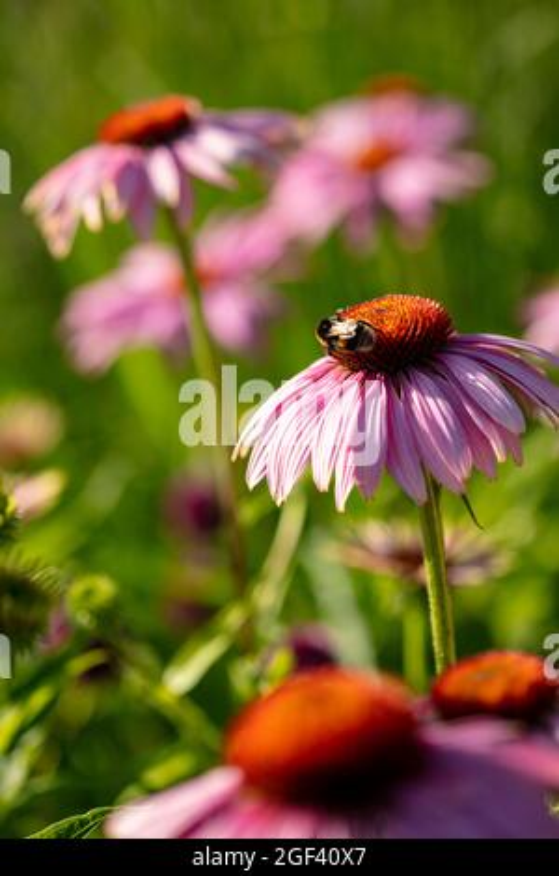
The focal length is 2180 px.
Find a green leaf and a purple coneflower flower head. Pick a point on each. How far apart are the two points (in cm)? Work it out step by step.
Green leaf: at (340, 608), depth ≈ 79.1 cm
Purple coneflower flower head: at (149, 166), depth ≈ 71.4 cm
Offset in the image plane ≈ 16.4 cm
Depth offset = 79.1 - 71.4 = 7.7 cm
Total distance = √(offset in the image plane² + depth offset²) = √(16.4² + 7.7²) = 18.1 cm
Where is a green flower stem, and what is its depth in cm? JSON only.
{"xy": [213, 375], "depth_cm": 71.9}
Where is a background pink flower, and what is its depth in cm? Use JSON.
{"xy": [164, 297], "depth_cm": 93.5}
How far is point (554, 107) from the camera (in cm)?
113.1
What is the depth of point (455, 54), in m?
1.149
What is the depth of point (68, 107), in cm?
122.3
